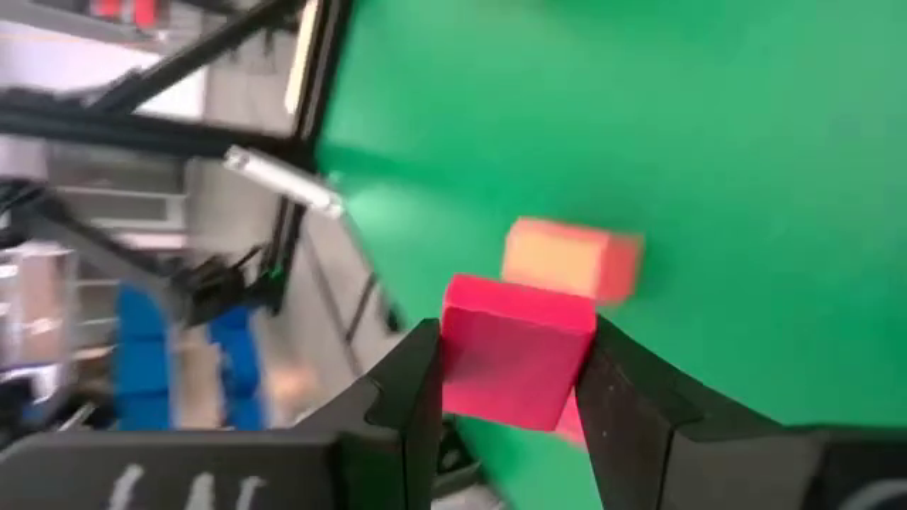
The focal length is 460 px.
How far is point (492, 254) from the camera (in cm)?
31.3
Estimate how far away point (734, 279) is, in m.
0.192
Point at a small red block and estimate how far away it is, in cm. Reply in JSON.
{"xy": [517, 327], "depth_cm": 8.9}
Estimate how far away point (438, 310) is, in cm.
36.4
